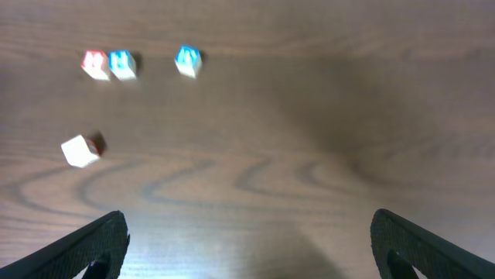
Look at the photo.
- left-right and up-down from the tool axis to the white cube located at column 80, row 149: 9 inches left / 4 inches down.
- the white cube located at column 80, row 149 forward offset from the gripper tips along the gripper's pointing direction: 9 inches.
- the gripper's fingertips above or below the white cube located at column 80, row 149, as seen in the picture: Below.
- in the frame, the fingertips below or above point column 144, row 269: Above.
